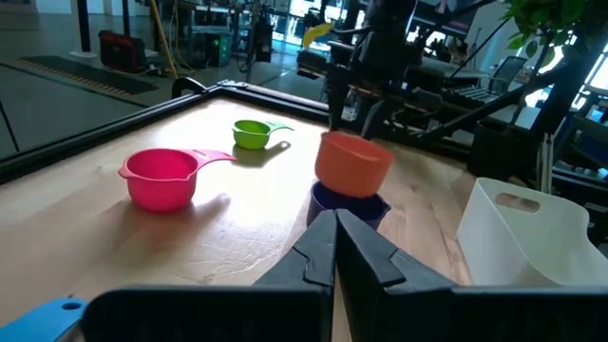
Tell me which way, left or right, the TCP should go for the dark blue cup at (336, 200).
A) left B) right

B) right

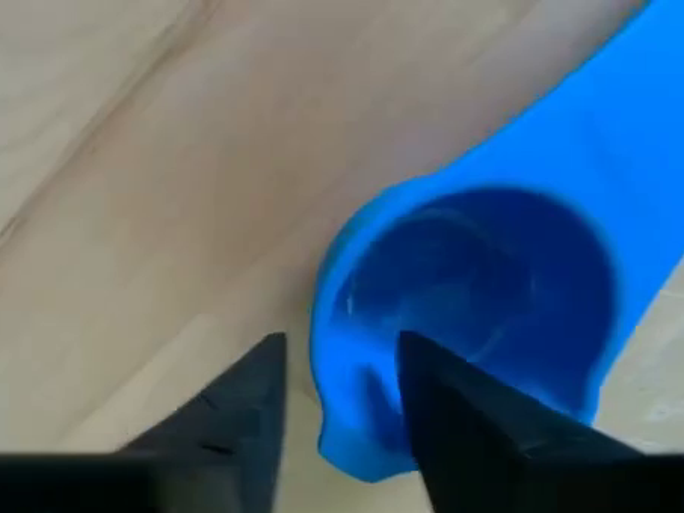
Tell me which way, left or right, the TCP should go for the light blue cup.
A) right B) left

A) right

